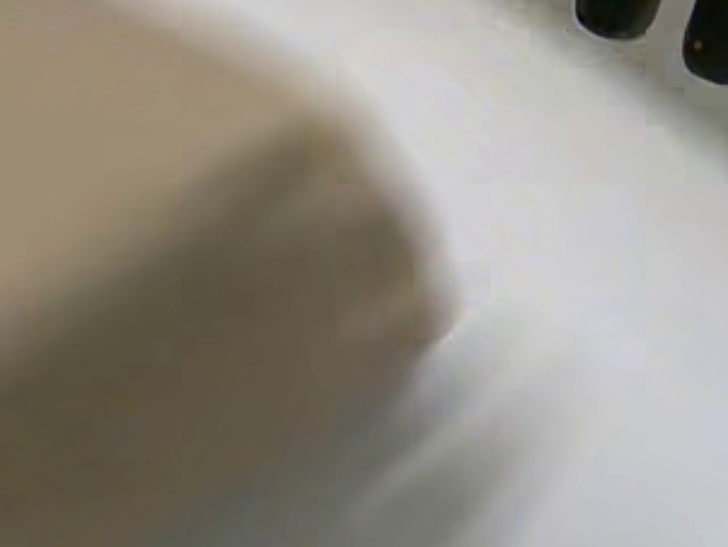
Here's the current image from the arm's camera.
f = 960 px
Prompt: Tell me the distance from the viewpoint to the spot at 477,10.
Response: The camera is 0.598 m from the spot at 477,10.

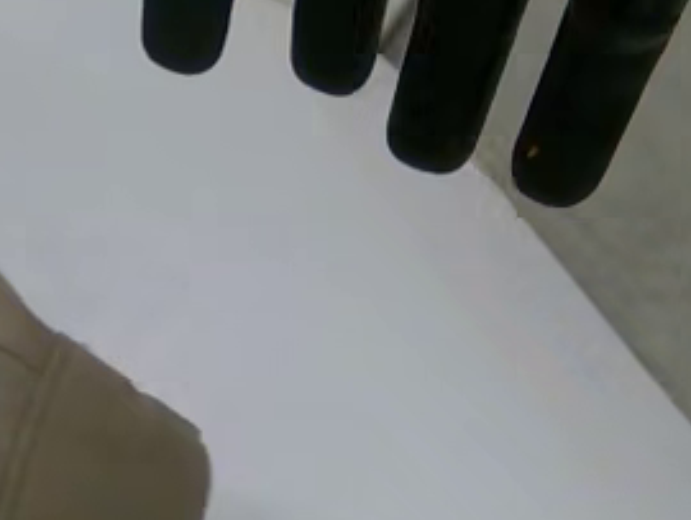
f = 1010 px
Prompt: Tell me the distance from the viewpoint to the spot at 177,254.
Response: The camera is 0.397 m from the spot at 177,254.

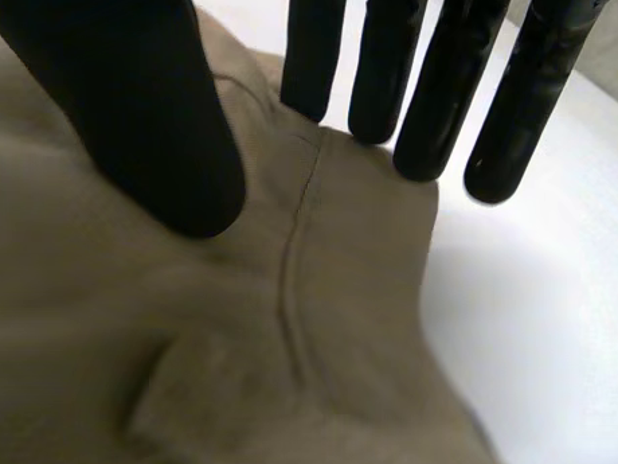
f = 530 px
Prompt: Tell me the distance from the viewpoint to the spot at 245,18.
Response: The camera is 0.293 m from the spot at 245,18.

